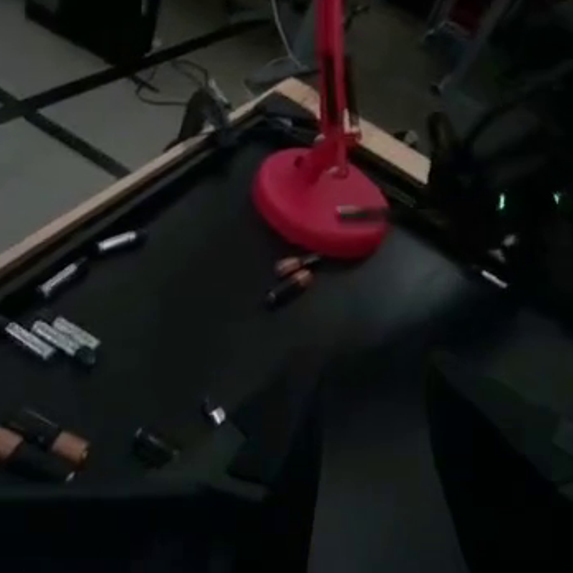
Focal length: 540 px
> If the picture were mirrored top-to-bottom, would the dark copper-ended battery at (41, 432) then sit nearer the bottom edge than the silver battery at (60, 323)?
no
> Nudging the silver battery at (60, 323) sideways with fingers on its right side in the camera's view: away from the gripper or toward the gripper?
away from the gripper
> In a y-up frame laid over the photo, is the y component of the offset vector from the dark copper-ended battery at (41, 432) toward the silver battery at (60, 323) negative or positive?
positive
